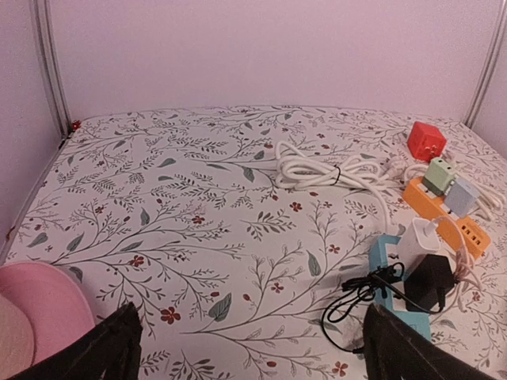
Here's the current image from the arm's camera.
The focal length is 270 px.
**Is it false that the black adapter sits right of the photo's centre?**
No.

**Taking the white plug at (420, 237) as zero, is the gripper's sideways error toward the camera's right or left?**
Left.

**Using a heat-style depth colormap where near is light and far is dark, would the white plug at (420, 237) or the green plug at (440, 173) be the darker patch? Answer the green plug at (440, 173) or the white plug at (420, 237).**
The green plug.

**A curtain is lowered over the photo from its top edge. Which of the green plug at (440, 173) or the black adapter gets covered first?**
The green plug.

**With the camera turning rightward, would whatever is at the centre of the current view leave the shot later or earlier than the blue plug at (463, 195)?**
Earlier.

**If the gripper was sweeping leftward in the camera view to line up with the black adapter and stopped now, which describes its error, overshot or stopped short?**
Overshot.

